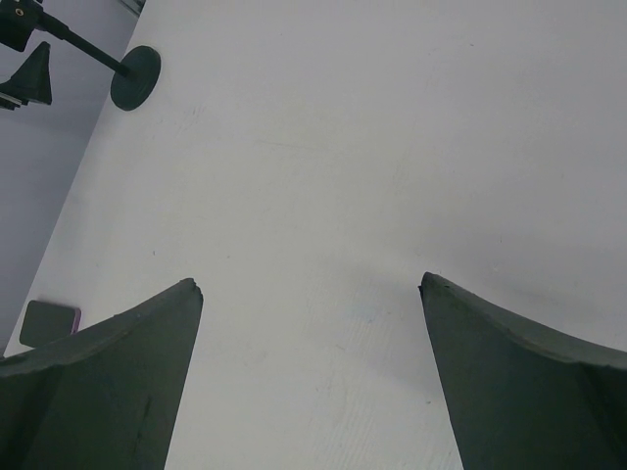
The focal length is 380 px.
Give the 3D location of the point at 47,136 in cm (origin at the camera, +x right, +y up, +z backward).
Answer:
(-48.7, 18.9, -68.9)

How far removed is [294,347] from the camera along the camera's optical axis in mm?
361

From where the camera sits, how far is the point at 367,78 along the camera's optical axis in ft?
1.286

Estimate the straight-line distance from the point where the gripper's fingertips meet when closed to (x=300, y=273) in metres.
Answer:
0.229

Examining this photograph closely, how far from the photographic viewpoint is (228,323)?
409 millimetres

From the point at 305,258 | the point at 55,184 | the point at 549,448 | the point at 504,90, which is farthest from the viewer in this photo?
the point at 55,184

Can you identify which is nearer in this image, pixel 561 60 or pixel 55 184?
pixel 561 60

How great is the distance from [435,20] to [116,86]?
537 millimetres

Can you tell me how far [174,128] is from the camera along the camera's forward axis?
546 millimetres

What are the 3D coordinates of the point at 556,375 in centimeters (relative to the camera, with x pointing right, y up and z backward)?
(4.3, -2.4, -6.7)

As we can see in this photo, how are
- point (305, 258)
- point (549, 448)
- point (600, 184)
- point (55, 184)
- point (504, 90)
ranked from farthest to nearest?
point (55, 184) → point (305, 258) → point (504, 90) → point (600, 184) → point (549, 448)

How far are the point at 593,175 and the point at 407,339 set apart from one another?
18.1cm

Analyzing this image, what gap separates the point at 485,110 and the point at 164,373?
31.9cm

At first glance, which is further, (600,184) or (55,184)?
(55,184)

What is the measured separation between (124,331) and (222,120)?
44.5 centimetres

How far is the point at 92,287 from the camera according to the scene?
1.833 feet

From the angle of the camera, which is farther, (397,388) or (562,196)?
(397,388)

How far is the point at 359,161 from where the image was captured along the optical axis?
1.224 feet

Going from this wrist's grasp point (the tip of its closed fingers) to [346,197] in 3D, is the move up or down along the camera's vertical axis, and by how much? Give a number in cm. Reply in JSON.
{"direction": "up", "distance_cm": 5.9}

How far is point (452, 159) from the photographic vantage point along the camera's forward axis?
1.070 feet

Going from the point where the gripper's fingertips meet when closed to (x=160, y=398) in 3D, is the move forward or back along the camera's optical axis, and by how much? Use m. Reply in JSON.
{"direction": "back", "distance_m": 0.040}

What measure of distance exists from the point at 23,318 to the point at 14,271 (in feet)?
0.378

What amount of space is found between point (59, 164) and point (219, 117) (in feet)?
1.375

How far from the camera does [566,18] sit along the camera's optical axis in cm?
30.5

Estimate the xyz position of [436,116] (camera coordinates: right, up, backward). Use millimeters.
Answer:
(110, 112, -343)

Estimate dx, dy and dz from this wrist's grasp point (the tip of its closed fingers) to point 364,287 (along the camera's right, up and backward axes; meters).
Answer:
(0.046, -0.024, -0.190)

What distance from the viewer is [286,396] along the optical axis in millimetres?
353
